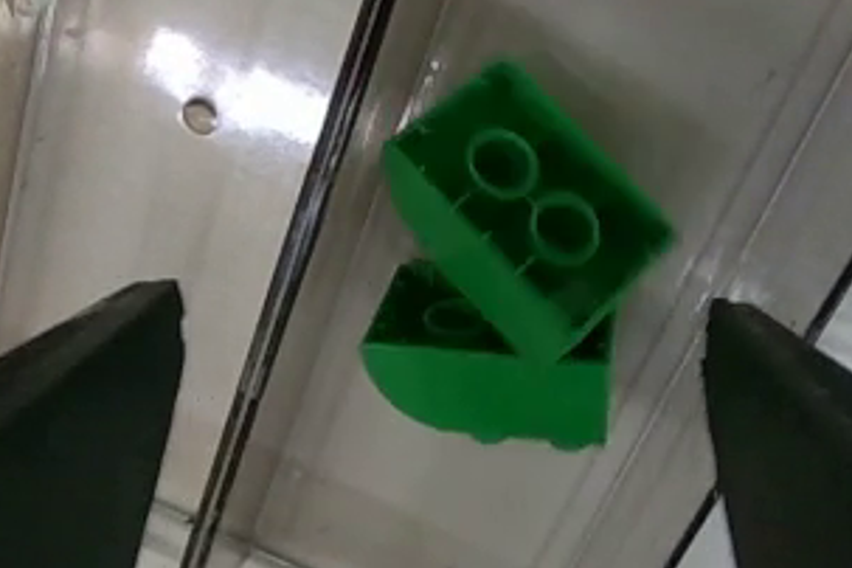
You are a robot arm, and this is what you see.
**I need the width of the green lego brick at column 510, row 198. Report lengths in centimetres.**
Around 4.8 centimetres across.

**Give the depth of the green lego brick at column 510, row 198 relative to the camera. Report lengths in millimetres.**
The green lego brick at column 510, row 198 sits about 193 millimetres away.

